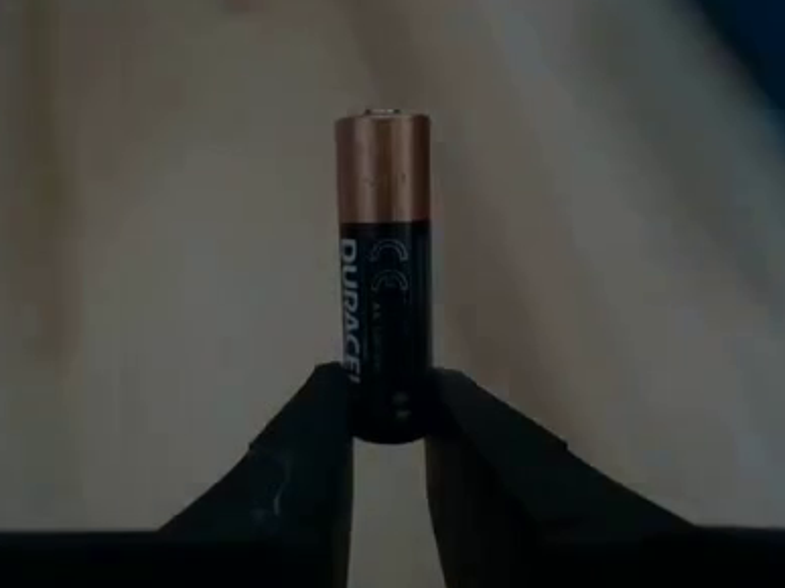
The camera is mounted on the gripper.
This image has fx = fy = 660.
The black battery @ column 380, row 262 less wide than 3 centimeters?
yes
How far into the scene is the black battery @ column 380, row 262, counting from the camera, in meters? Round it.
0.09
